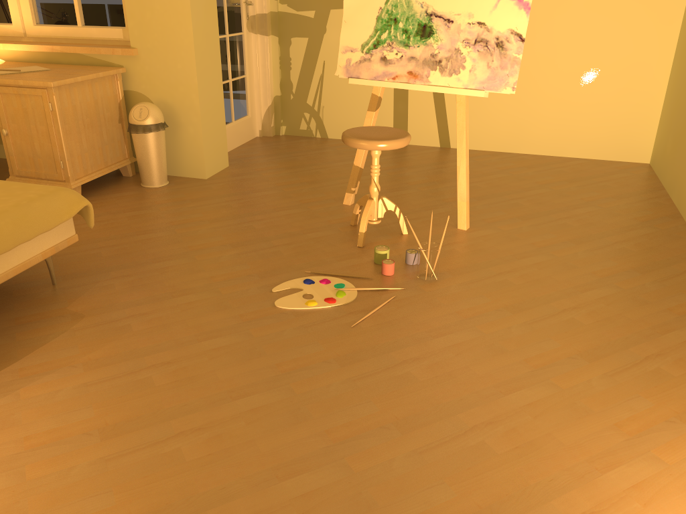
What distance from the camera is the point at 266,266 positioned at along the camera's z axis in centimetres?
283

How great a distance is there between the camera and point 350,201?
11.9 feet

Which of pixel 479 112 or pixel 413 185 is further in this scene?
pixel 479 112

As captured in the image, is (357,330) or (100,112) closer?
(357,330)

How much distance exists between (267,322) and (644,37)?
3555 mm

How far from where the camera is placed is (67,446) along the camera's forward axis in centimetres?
172

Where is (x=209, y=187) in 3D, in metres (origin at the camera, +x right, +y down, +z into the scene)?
(-0.88, -0.46, 3.92)

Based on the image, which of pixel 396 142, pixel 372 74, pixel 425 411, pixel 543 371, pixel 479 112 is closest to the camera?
pixel 425 411

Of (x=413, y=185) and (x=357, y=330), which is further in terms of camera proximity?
(x=413, y=185)

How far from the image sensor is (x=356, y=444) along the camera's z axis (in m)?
1.74

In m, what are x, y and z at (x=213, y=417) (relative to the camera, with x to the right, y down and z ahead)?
(-0.40, 0.50, 1.84)

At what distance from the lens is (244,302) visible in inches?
99.0

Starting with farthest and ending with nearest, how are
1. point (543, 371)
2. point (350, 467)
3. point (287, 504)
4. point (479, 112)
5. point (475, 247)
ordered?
point (479, 112) → point (475, 247) → point (543, 371) → point (350, 467) → point (287, 504)

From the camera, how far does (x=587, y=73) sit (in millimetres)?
4404

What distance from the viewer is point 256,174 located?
4.20m

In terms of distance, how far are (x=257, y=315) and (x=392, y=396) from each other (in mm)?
726

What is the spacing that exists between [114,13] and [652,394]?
384cm

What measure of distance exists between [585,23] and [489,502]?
3834 mm

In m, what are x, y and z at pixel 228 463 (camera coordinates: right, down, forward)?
(-0.32, 0.58, 1.67)

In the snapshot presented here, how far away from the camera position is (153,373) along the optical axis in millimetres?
2052

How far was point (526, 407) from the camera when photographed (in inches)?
74.7

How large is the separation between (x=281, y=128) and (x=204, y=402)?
12.2 ft

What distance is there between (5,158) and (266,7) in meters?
2.34
